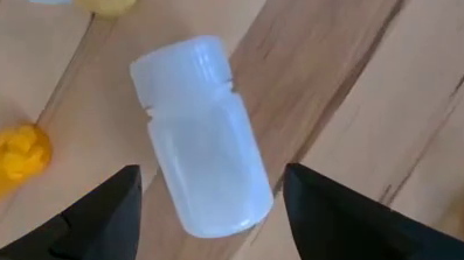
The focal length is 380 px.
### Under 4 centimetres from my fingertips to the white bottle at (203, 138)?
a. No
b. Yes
b.

